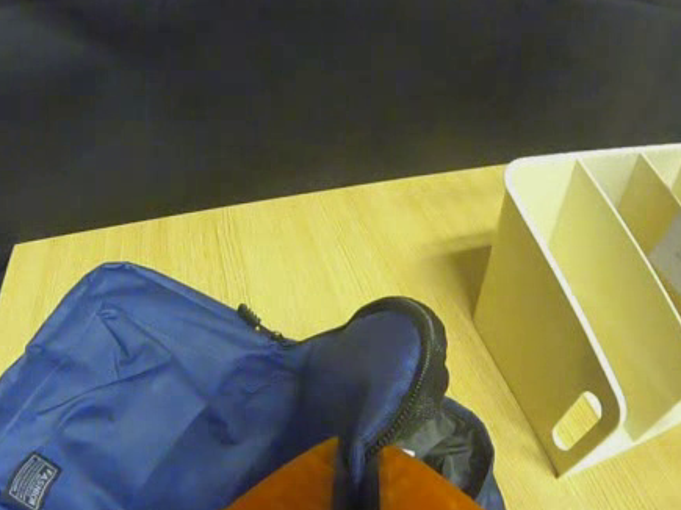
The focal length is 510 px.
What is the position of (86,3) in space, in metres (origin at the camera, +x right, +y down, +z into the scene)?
(-0.235, -0.263, 0.366)

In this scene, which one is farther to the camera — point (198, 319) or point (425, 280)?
point (425, 280)

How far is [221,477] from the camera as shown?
0.292 m

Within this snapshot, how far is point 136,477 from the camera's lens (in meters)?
0.296

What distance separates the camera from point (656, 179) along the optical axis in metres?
0.415

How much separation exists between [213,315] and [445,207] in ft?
1.209

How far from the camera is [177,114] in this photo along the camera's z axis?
0.504 m

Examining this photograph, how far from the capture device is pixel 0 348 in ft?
1.606

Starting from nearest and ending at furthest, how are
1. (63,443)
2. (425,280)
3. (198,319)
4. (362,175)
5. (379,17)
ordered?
(63,443) → (198,319) → (379,17) → (425,280) → (362,175)

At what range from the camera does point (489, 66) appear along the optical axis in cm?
53.5

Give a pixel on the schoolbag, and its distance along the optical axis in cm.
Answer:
(127, 420), 32.3 cm

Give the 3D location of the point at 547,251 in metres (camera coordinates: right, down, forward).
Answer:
(0.156, -0.003, 0.354)

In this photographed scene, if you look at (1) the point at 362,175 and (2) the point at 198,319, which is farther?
(1) the point at 362,175

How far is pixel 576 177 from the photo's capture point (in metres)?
0.418

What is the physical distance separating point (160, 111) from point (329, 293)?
29.4 centimetres

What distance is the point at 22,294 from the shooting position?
54.5 centimetres

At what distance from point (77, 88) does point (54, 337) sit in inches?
11.32

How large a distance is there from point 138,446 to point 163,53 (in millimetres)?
402
